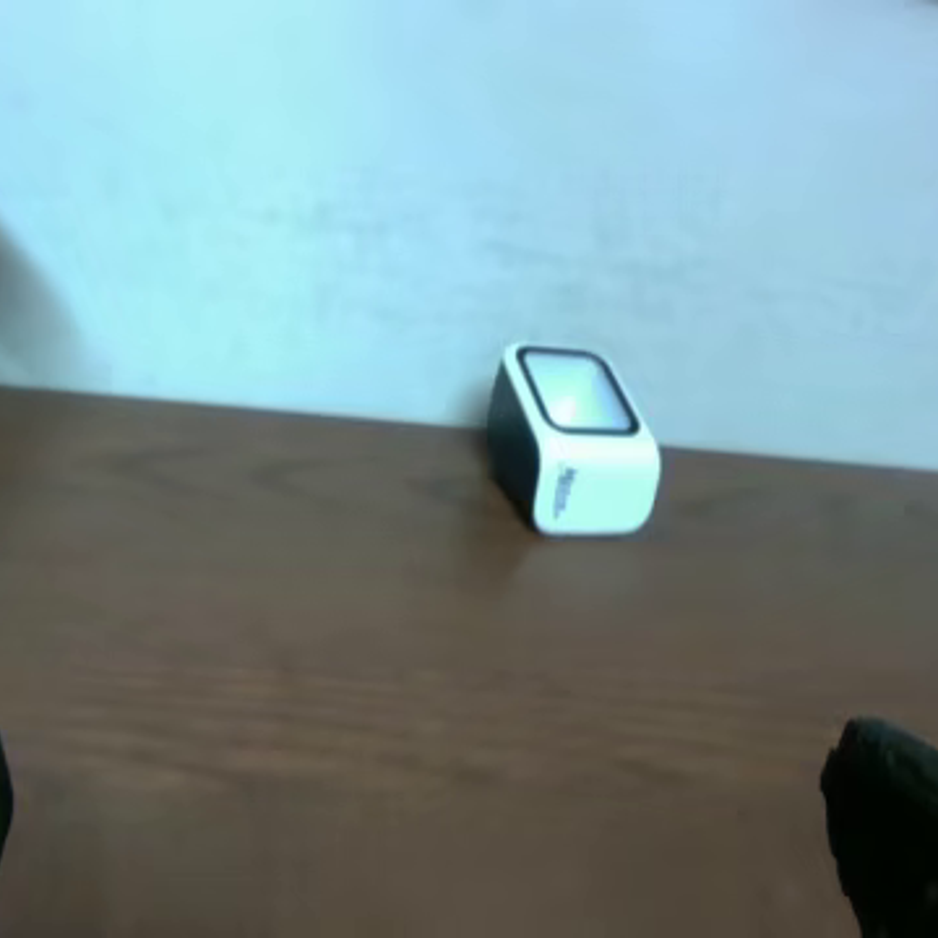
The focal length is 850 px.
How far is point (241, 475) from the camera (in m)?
0.54
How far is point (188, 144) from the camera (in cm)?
52.7
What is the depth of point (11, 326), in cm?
56.5
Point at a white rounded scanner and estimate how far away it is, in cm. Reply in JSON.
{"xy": [574, 446], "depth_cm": 51.9}
